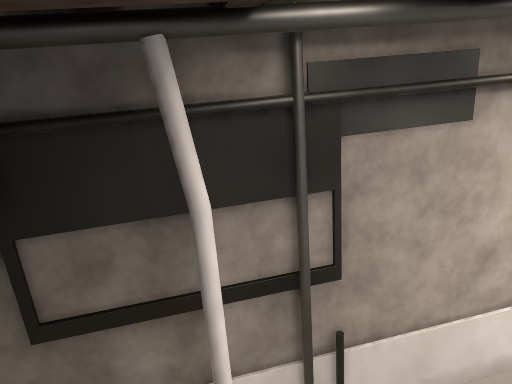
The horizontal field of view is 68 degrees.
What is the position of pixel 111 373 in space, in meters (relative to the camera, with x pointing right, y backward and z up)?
(-0.560, -1.467, -0.703)

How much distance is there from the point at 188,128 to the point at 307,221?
57.5 cm

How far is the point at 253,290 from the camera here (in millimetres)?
1491

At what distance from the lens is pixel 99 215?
4.129 feet

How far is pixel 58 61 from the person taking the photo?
43.99 inches

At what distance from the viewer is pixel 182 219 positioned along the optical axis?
4.444 feet

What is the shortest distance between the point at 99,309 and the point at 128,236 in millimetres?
303

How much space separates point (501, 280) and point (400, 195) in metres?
0.789

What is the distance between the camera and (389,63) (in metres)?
1.363

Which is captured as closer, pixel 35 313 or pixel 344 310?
pixel 35 313

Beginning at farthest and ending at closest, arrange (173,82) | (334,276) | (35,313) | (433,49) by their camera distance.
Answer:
(334,276) > (433,49) > (35,313) > (173,82)

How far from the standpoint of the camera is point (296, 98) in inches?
49.92

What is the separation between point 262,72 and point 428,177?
2.698 feet

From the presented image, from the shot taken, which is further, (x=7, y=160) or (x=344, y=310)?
(x=344, y=310)

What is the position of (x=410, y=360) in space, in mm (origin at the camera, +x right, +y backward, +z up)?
(741, -1817, -808)

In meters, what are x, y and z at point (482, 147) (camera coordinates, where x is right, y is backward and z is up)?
(0.948, -1.585, 0.186)

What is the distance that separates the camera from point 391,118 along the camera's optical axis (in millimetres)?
1430

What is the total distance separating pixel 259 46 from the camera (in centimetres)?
124.5

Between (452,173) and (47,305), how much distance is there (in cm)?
164.4

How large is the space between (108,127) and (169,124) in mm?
231

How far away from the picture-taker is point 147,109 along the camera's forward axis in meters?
1.182

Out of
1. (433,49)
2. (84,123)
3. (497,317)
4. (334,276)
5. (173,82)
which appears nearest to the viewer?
(173,82)

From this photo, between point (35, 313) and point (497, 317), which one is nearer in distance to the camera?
point (35, 313)
